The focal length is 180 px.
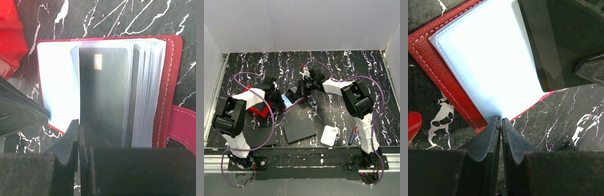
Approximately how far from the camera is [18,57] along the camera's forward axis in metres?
0.224

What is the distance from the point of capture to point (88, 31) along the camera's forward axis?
0.505 feet

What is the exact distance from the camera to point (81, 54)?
0.142 metres

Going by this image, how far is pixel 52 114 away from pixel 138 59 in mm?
134

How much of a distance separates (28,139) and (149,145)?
0.726 feet

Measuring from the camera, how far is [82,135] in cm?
10.3

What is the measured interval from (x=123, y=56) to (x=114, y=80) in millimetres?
18

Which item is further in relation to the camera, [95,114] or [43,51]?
[43,51]

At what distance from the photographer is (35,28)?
0.212m

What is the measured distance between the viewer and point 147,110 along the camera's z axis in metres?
0.117

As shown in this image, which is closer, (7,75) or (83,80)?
(83,80)

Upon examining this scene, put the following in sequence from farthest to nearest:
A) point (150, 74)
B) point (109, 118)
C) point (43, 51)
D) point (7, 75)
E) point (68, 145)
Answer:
point (7, 75), point (43, 51), point (109, 118), point (150, 74), point (68, 145)

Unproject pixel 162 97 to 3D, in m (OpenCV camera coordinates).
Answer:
(0.040, 0.000, 0.114)

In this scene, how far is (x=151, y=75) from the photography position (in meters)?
0.112

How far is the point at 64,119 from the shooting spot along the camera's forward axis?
194mm

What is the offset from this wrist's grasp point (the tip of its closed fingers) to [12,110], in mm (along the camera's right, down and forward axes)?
(-73, -8, 28)

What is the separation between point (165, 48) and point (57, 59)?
0.112m

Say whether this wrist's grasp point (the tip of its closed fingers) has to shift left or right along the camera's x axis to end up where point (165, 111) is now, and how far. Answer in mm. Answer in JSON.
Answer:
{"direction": "right", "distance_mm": 57}

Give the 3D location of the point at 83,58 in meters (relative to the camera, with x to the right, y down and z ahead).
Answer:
(-0.012, -0.032, 0.142)

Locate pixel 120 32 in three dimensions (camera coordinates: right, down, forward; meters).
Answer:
(0.016, -0.048, 0.132)

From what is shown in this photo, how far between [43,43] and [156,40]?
0.125m

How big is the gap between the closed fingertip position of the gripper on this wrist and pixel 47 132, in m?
0.104

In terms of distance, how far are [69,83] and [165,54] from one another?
0.098 metres

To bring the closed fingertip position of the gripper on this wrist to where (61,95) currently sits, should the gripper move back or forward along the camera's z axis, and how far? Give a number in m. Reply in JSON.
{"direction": "forward", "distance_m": 0.044}

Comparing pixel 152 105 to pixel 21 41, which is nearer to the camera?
pixel 152 105

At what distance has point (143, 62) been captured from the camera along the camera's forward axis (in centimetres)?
11.0

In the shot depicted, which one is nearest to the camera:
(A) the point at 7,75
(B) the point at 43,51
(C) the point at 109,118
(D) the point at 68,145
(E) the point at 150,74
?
(D) the point at 68,145
